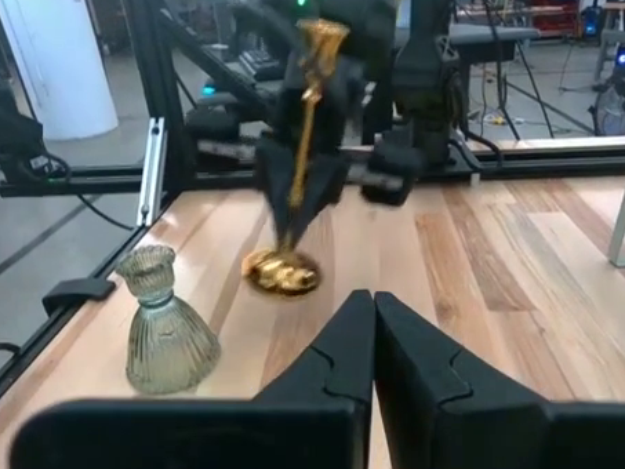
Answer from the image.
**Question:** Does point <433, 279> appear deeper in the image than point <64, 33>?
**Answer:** No

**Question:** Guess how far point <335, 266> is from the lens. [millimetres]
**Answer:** Roughly 435 millimetres

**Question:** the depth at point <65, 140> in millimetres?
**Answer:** Roughly 3476 millimetres

